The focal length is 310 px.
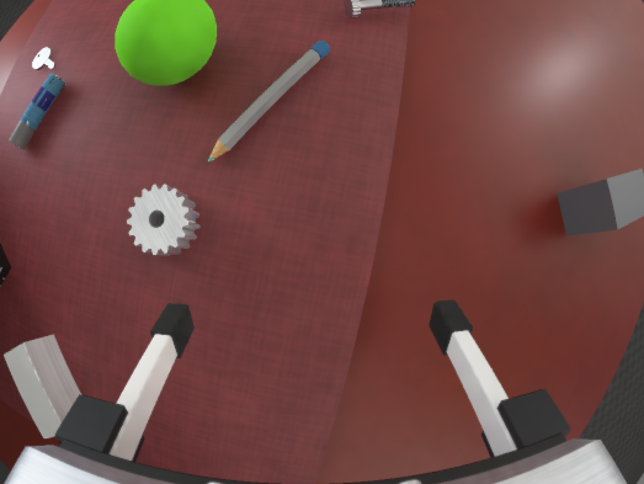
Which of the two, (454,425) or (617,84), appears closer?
(454,425)

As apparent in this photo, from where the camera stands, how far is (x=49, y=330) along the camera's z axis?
0.17m

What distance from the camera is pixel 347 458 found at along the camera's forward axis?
0.589ft

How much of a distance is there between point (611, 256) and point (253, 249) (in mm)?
310

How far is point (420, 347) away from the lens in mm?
187

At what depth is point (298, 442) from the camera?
17.5cm

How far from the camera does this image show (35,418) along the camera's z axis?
128mm

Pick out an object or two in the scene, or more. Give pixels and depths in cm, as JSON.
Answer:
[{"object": "gear", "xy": [153, 218], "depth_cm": 16.3}, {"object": "battery", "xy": [36, 111], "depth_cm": 15.9}, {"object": "pencil", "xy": [269, 99], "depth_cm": 17.6}, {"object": "box", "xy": [43, 382], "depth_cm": 13.4}, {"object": "bolt", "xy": [356, 5], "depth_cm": 17.8}, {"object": "block", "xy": [605, 203], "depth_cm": 15.4}]

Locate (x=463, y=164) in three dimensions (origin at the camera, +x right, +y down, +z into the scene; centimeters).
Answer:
(9.7, -5.2, 19.6)

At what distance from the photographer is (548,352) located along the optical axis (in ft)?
0.64

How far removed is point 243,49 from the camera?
0.19m

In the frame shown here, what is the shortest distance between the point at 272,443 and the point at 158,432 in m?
0.08

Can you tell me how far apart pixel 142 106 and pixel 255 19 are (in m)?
0.11

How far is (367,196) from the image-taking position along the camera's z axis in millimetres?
187

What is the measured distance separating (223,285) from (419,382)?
5.48 inches

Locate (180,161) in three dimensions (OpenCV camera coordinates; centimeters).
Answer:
(-8.9, -5.0, 18.0)

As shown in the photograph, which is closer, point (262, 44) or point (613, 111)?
point (262, 44)
